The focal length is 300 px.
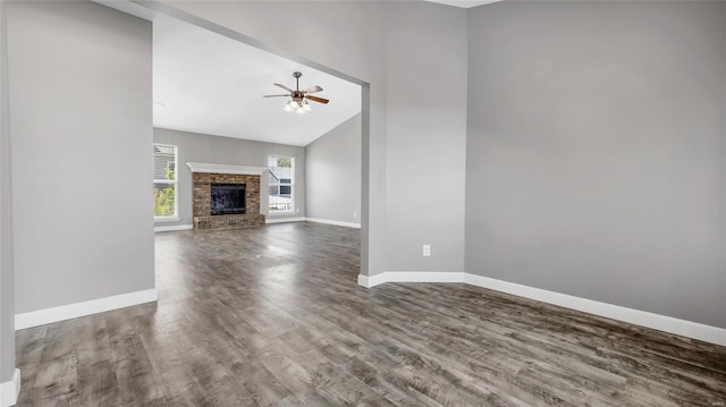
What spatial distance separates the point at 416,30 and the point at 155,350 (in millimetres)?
3915

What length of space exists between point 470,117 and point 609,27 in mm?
1358

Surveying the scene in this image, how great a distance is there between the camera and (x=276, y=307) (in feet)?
9.17

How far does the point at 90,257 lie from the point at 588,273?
4.42 m

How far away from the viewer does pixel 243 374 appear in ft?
5.82

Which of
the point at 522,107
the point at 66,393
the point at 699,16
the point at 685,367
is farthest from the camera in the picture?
the point at 522,107

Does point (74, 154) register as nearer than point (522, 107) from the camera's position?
Yes

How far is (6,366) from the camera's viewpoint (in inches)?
58.4

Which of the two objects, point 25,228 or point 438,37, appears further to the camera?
point 438,37

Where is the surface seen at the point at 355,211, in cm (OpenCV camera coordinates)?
(-22, 24, 907)

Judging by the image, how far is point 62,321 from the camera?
8.11 ft

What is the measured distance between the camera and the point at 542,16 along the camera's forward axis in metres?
2.99

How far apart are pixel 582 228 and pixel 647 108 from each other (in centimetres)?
110

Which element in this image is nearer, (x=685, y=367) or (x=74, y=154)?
(x=685, y=367)

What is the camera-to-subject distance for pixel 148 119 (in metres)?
2.92

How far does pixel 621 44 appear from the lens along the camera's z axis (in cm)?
257

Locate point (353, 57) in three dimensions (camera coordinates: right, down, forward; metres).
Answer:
(-0.10, -1.53, 3.17)

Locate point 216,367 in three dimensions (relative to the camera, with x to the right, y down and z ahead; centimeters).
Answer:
(-89, 100, 184)

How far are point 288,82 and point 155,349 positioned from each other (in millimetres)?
5148

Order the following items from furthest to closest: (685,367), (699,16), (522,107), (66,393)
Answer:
(522,107) → (699,16) → (685,367) → (66,393)

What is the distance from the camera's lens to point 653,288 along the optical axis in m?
2.46

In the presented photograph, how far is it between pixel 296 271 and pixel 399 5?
11.5 ft

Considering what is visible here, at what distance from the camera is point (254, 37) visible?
2.43m
